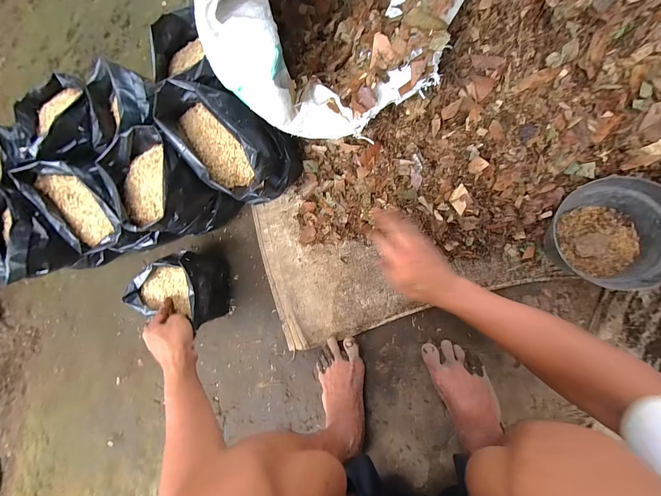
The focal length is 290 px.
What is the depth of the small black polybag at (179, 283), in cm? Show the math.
Endpoints: (121, 297), (230, 297)
True span ≈ 21.9 cm
Apparent span = 230 - 121 = 109 px
Distance = focal length × true span / apparent span = 290 × 21.9 / 109 = 58.3 cm
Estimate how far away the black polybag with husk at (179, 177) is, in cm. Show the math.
Endpoints: (116, 137), (219, 227)
True span ≈ 26.7 cm
Apparent span = √((219 - 116)² + (227 - 137)²) = 137 px
Distance = focal length × true span / apparent span = 290 × 26.7 / 137 = 56.5 cm
